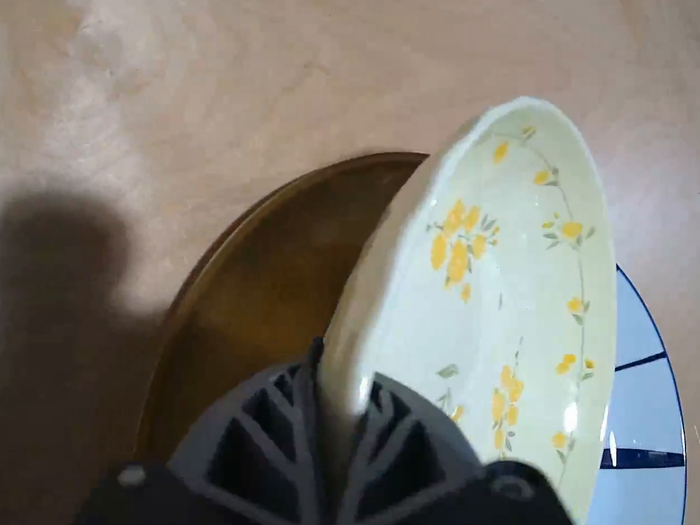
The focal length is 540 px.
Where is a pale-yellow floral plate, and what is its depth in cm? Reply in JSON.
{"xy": [479, 295], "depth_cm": 19.6}
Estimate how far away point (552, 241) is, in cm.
20.4
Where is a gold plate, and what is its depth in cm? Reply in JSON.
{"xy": [256, 299], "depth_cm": 17.3}
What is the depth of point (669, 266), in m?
0.341
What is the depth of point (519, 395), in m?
0.205
